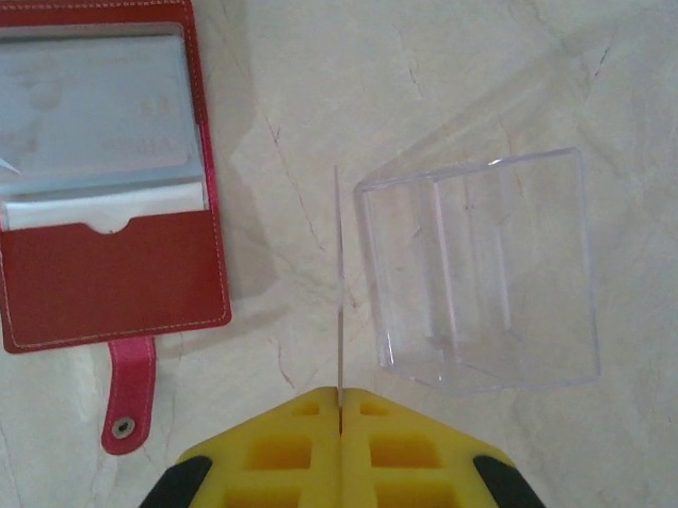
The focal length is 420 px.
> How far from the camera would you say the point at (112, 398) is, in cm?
around 20.0 centimeters
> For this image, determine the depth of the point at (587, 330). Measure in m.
around 0.254 meters
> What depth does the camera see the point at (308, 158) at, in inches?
around 8.5 inches
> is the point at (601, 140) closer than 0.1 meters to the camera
no
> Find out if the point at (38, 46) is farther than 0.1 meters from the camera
yes
